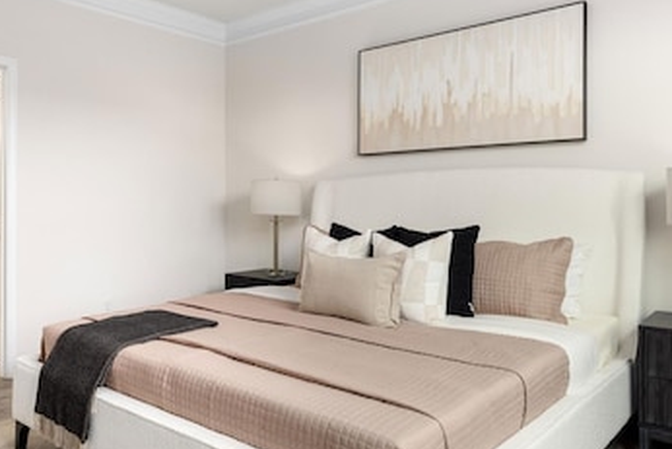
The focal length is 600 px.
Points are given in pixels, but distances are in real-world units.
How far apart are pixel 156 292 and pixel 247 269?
756 mm

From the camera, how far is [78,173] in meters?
4.04

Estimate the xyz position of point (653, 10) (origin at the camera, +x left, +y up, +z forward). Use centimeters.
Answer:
(-155, 105, 298)

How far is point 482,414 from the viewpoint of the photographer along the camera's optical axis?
1807mm

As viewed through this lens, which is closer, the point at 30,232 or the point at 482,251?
the point at 482,251

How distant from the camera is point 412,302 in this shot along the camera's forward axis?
285cm

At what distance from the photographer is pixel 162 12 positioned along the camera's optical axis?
4.44 metres

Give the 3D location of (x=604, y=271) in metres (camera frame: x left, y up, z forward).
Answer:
(-1.32, -0.22, 3.05)

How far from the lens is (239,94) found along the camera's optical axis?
493cm

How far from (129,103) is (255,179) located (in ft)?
3.67

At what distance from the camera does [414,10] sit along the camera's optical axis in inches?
151

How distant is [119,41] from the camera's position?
424 centimetres

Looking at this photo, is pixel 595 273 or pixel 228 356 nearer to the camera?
pixel 228 356

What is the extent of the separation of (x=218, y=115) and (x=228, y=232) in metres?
1.00

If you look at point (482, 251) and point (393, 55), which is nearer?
point (482, 251)

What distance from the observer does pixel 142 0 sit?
427 cm

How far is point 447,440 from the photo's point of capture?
1628 mm

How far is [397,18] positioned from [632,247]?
6.65ft

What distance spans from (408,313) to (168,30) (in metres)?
3.06

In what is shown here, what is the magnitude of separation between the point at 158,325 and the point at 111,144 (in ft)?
7.13

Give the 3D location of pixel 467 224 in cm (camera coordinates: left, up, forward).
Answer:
(-74, 1, 347)

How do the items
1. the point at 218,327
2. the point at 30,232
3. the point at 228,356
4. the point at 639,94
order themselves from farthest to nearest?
the point at 30,232 > the point at 639,94 > the point at 218,327 > the point at 228,356

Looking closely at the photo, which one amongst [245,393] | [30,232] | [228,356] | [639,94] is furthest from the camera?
[30,232]
